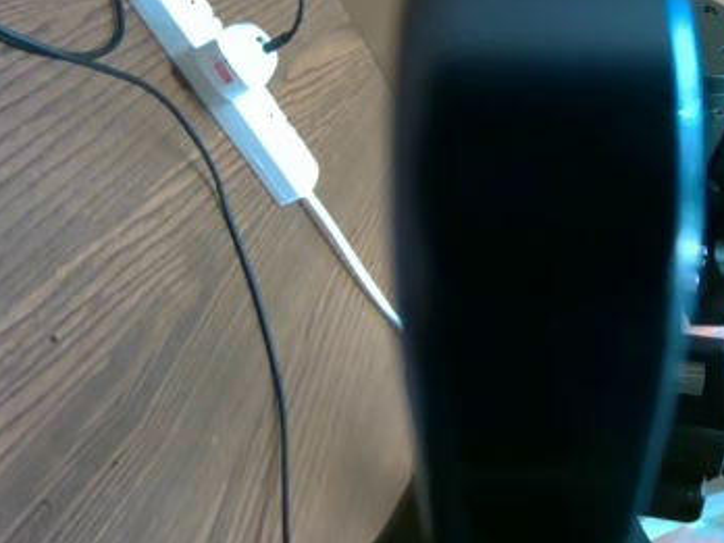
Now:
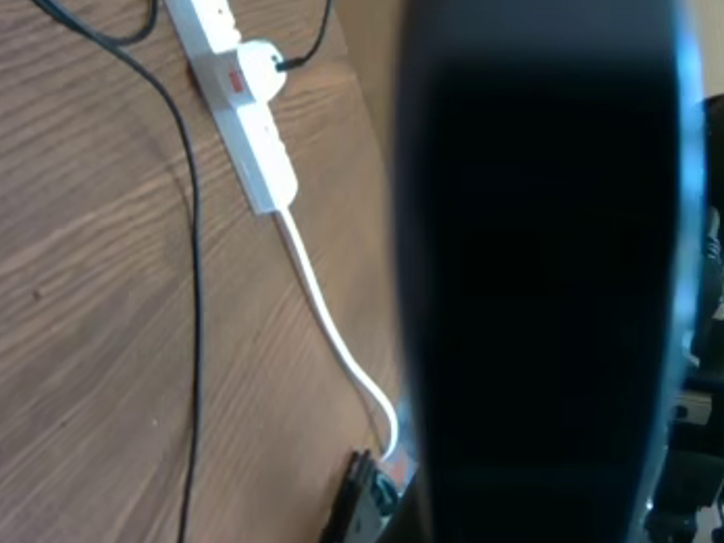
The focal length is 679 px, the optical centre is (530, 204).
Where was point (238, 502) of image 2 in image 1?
[323, 499]
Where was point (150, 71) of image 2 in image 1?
[137, 77]
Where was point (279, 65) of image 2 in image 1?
[267, 45]
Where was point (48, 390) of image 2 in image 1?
[90, 432]
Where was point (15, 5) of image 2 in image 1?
out of view
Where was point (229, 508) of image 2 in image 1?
[315, 507]
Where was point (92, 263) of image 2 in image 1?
[110, 292]
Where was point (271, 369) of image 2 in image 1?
[331, 360]
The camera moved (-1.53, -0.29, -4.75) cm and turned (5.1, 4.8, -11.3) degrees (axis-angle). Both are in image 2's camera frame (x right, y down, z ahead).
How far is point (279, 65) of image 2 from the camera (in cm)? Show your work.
Same point in image 1: (267, 45)
Lens distortion: small
With the camera's turn undone = (267, 45) rotated by (-5.1, -4.8, 11.3) degrees = (237, 49)
Disparity in x = 237 - 279 = -42 px
Pixels from centre = 237 - 530 = -293 px
Depth = (focal length * move right - pixels from centre * move ahead) / disparity = (679 * (-1.53) - (-293) * (-4.75)) / (-42) = (-1038.87 - 1391.75) / (-42) = -2430.62 / (-42) = 57.9 cm
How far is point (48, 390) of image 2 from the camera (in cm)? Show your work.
Same point in image 1: (90, 432)
Lens distortion: small
With the camera's turn undone = (90, 432) rotated by (-5.1, -4.8, 11.3) degrees = (-58, 412)
Disparity in x = -58 - 48 = -106 px
Pixels from centre = -58 - 530 = -588 px
Depth = (focal length * move right - pixels from centre * move ahead) / disparity = (679 * (-1.53) - (-588) * (-4.75)) / (-106) = (-1038.87 - 2793) / (-106) = -3831.87 / (-106) = 36.1 cm
